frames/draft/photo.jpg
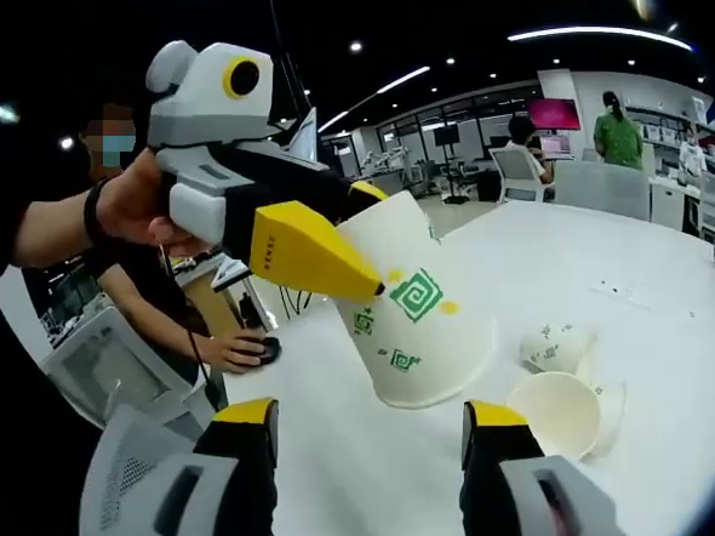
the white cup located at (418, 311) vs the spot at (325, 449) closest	white cup located at (418, 311)
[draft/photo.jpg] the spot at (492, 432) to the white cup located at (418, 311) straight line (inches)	2.2
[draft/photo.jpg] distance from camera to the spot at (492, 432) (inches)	2.7
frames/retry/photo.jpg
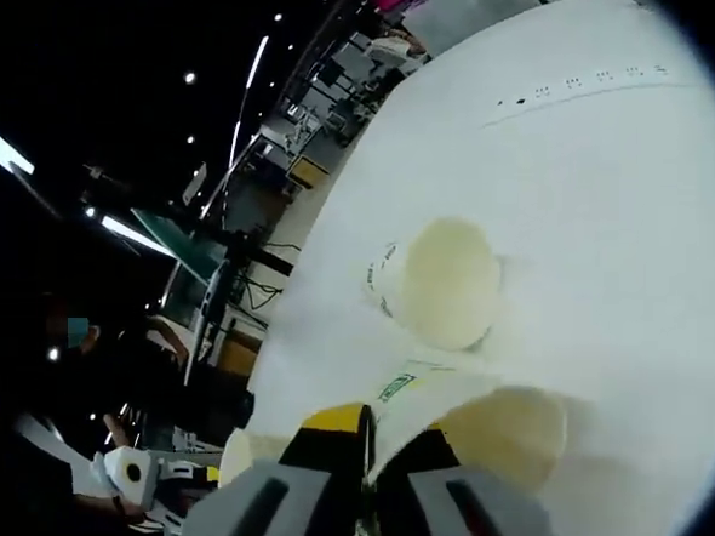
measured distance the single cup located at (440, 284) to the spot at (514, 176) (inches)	5.5
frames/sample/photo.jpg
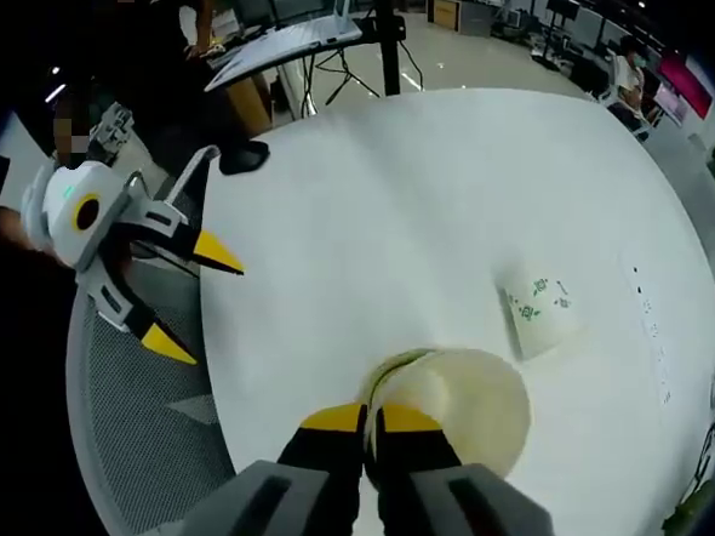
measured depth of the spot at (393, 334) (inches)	9.4
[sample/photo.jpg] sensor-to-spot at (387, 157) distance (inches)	13.3
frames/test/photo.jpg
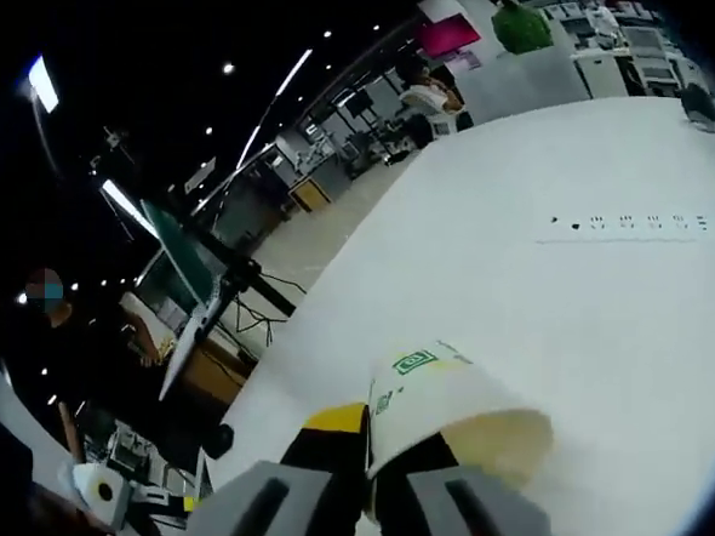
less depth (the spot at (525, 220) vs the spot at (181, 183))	spot at (525, 220)
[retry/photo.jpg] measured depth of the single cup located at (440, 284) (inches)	5.0
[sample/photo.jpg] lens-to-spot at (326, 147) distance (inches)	14.3
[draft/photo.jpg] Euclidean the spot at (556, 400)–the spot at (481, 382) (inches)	5.7
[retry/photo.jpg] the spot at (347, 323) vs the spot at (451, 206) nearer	spot at (451, 206)
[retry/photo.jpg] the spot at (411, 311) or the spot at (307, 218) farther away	spot at (307, 218)
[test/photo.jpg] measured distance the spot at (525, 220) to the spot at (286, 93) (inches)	211.8
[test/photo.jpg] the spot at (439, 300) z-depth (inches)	12.0
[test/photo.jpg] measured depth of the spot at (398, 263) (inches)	16.8
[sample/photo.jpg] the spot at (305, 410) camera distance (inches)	8.6
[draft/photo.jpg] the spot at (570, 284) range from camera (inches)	13.8
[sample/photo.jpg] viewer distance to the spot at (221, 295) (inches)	11.1
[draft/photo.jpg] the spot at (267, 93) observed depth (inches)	5.2
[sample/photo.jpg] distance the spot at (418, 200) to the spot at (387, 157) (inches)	3.6
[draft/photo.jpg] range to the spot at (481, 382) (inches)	10.0
